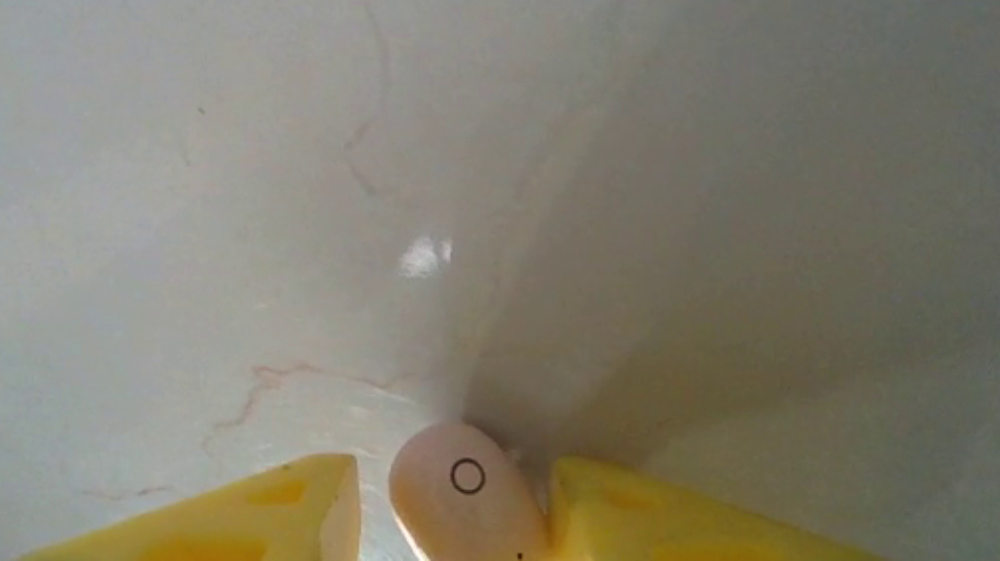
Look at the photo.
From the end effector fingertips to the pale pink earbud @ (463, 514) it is 0.4 cm.
